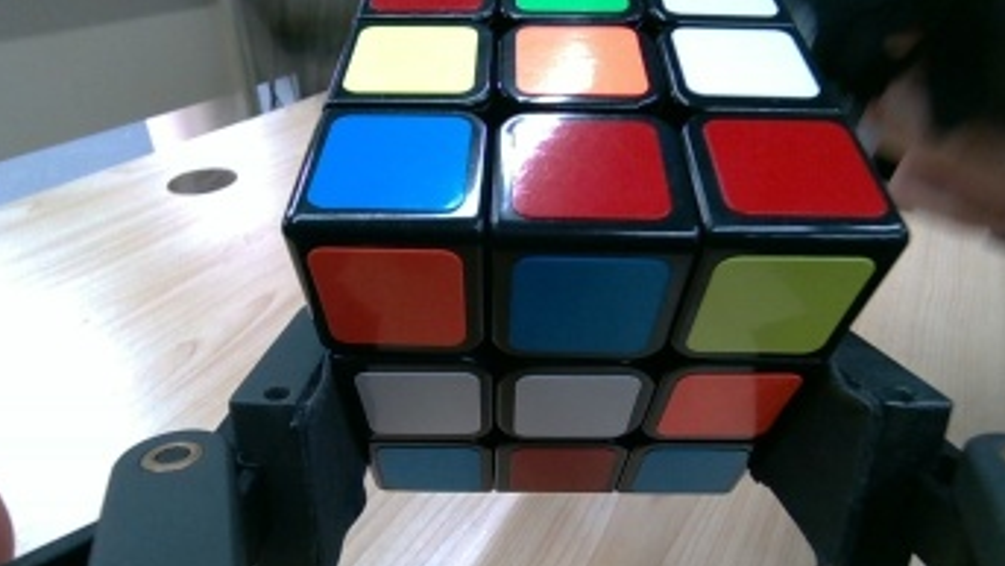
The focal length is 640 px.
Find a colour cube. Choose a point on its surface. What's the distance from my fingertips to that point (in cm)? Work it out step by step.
Where the fingertips would meet: at (546, 361), depth ~ 11.2 cm
Colour cube: at (596, 230), depth ~ 6.3 cm
Ahead = object depth - fingertip depth = 6.3 - 11.2 = -4.9 cm
Right of the fingertips ~ 0.0 cm
Down from the fingertips ~ -1.6 cm
Total distance = sqrt(ahead**2 + right**2 + down**2) = sqrt((-4.9)**2 + 0.0**2 + (-1.6)**2) = 5.2 cm
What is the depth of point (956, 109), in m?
0.152
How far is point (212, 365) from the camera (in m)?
0.292
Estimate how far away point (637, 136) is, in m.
0.070
